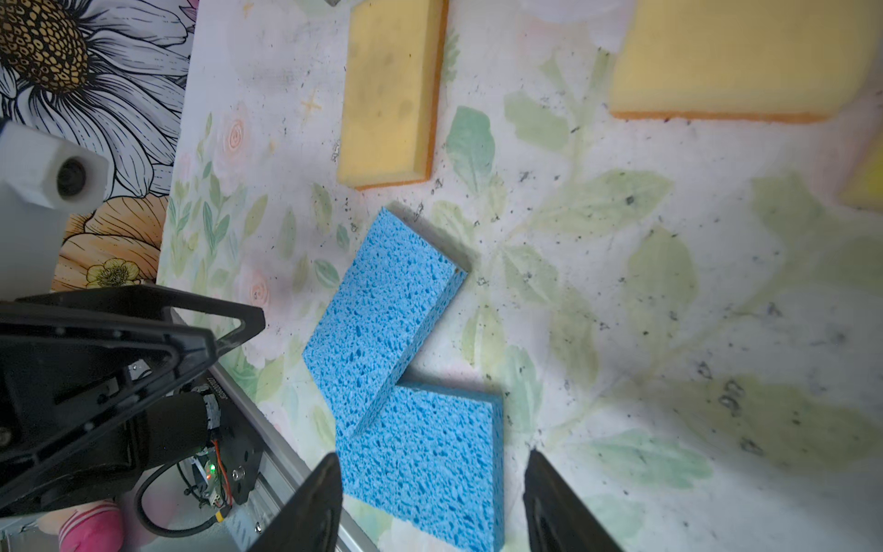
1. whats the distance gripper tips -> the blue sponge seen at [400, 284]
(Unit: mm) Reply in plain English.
The gap between the jaw tips and the blue sponge seen at [400, 284] is about 110 millimeters.
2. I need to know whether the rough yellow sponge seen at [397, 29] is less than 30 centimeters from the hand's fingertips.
Yes.
